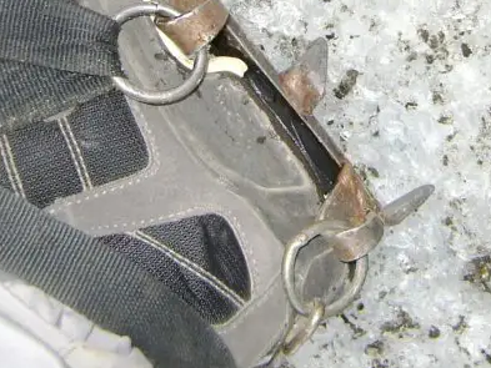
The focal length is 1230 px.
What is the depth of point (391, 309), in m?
0.532
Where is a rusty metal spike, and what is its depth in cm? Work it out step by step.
Location: (307, 77)
Endpoints: (297, 110), (320, 39)
Apparent size = sqrt((320 - 297)**2 + (110 - 39)**2) = 75 px
Actual size ~ 3.0 cm
Depth = focal length * actual size / apparent size = 1230 * 3.0 / 75 = 49.2 cm
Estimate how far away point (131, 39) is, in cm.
45.7
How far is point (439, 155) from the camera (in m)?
0.521
